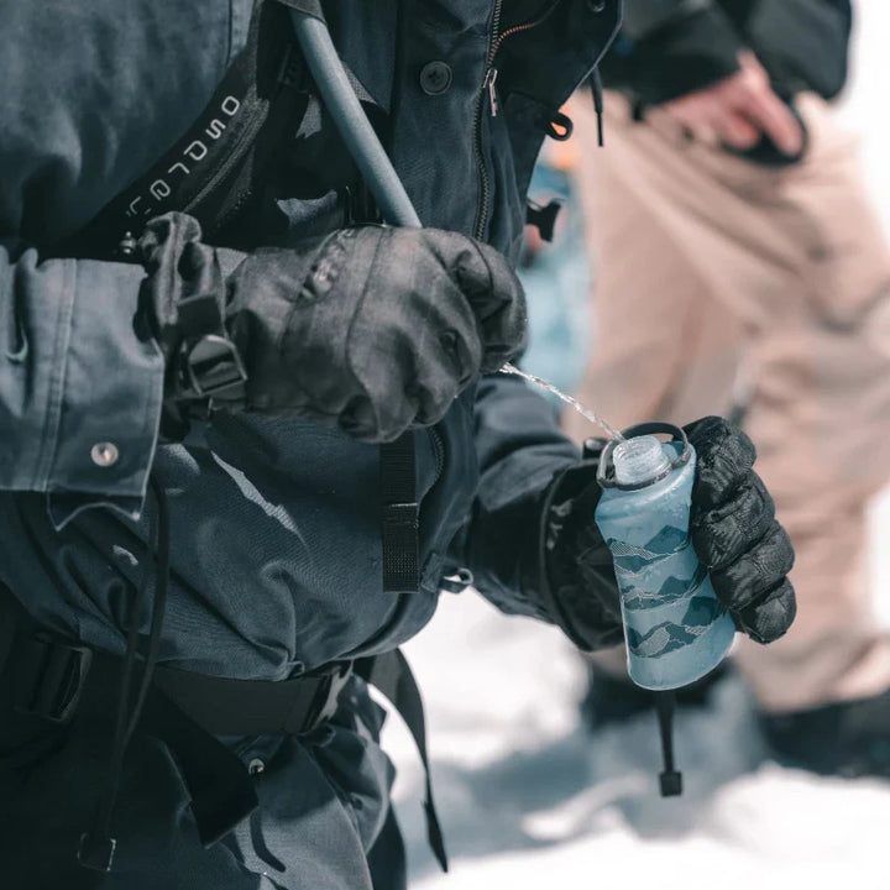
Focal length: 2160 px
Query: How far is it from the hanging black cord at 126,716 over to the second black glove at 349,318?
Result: 0.34m
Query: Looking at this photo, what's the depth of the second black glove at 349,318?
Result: 1.40m
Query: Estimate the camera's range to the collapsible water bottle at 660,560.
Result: 1.61m
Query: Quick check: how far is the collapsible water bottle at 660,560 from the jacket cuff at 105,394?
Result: 0.46m
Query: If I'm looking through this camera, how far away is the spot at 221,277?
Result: 1.43m
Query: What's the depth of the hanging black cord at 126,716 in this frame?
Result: 1.52m
